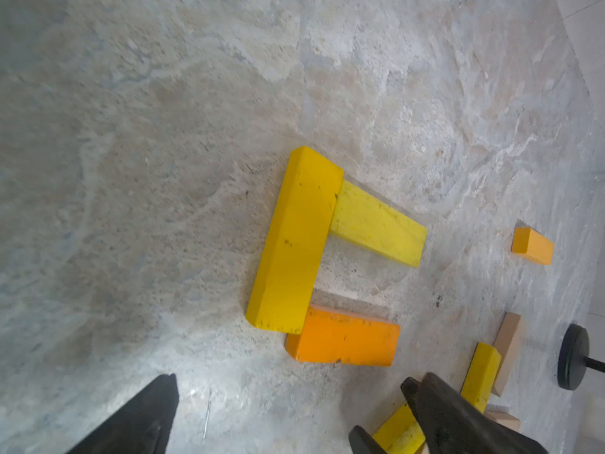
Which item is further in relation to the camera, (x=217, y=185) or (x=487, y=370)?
(x=487, y=370)

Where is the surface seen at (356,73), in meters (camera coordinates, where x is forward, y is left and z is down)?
(0.162, -0.033, -0.088)

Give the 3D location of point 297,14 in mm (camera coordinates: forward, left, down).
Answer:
(137, 3, -104)

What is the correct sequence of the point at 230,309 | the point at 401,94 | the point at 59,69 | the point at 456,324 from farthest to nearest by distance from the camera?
the point at 456,324, the point at 401,94, the point at 230,309, the point at 59,69

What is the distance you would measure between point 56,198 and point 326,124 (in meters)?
0.128

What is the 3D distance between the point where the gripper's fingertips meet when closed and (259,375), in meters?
0.051

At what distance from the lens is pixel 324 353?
0.466ft

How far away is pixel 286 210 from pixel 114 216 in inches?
2.79

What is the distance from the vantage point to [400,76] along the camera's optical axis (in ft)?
0.603

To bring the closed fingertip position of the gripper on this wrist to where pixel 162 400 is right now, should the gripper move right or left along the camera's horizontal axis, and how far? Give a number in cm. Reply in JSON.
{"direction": "left", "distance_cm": 4.4}

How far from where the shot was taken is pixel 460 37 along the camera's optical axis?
220 mm

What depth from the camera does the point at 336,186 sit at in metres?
0.140

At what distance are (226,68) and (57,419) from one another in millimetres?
151

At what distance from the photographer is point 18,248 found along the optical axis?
0.084 metres

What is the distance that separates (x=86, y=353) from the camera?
95 millimetres

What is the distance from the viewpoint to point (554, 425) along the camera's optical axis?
45.8 cm

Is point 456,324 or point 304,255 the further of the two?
point 456,324

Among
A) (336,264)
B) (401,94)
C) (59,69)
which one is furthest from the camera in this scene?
(401,94)

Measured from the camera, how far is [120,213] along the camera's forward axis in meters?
0.099

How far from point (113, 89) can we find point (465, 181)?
0.866 ft

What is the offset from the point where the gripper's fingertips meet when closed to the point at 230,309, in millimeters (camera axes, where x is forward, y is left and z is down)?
(32, 34, -16)

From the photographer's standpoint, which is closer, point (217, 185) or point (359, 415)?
point (217, 185)

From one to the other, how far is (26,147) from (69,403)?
89 millimetres

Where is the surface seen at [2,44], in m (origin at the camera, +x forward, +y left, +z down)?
(0.081, 0.096, -0.055)

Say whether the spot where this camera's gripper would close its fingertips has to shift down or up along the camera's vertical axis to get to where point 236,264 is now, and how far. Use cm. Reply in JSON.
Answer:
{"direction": "up", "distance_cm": 3.7}

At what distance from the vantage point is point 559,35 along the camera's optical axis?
33.9cm

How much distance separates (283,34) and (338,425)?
224 mm
